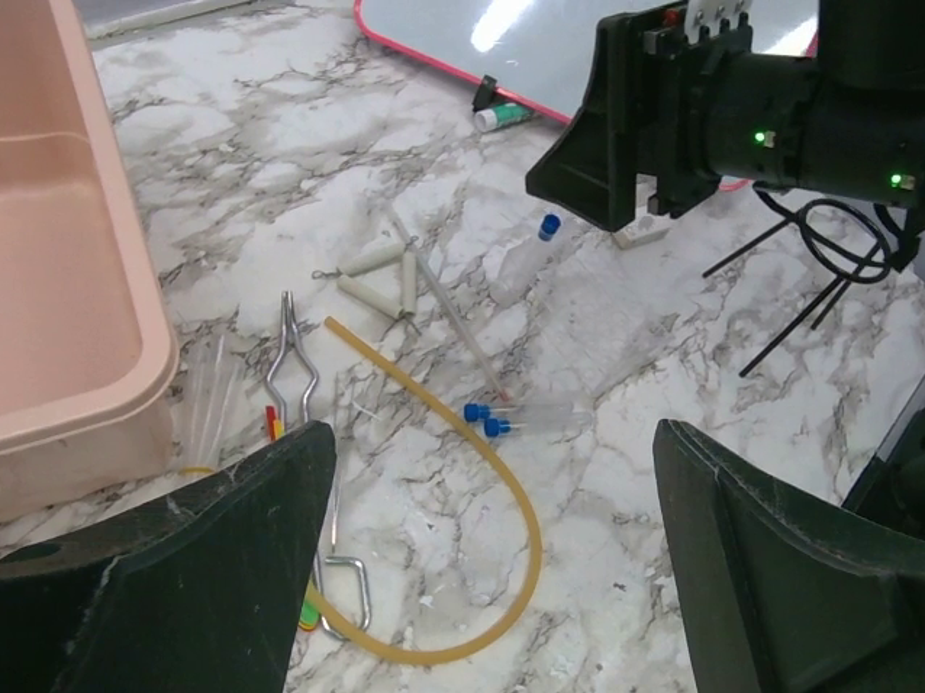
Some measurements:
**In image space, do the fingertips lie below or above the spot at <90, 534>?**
The fingertips appear above the spot at <90, 534> in the photo.

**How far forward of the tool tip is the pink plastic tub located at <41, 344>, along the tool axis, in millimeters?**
Roughly 183 mm.

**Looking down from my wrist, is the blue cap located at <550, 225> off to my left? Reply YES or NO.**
NO.

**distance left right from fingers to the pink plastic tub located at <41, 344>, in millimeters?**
Should be 304 mm to the left.

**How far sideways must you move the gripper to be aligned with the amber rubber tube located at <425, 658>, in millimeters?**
Around 54 mm to the left.

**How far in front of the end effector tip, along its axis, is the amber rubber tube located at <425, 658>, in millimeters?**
That'd be 20 mm.

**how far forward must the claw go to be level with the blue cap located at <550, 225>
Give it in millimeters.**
About 286 mm.

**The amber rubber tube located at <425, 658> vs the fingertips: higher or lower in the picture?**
In the picture, the amber rubber tube located at <425, 658> appears lower than the fingertips.

